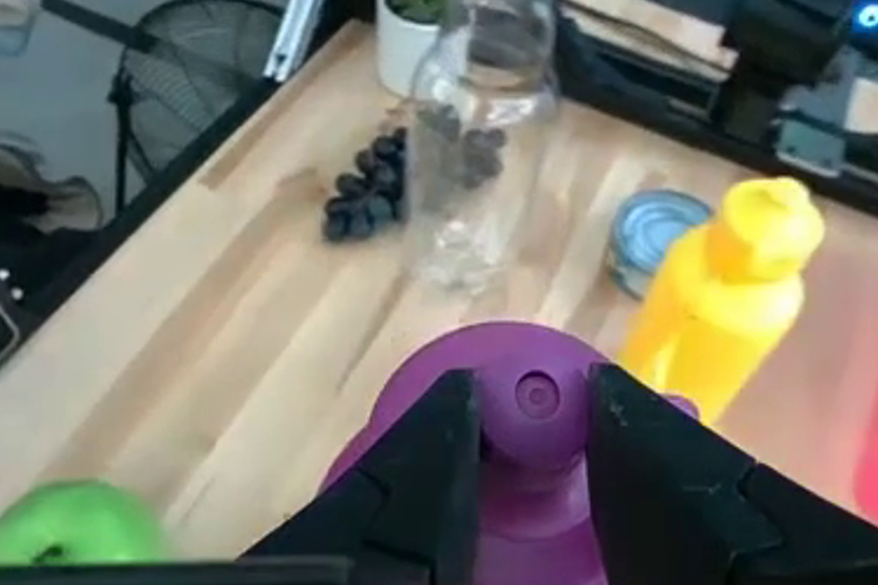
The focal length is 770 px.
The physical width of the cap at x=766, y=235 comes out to 5.1 centimeters.
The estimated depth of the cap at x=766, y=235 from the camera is 34.3 centimeters.
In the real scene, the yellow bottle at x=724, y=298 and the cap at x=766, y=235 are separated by 4.2 centimeters, point to point.
